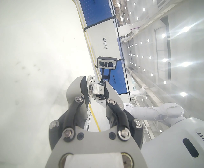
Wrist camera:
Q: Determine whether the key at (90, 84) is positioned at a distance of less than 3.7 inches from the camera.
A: No
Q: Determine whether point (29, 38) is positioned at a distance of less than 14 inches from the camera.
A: Yes
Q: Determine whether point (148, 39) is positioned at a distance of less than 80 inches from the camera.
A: No
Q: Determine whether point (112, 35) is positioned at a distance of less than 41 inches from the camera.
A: No
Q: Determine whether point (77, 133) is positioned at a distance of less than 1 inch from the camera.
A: No
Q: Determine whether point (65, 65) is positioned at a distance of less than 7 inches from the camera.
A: No
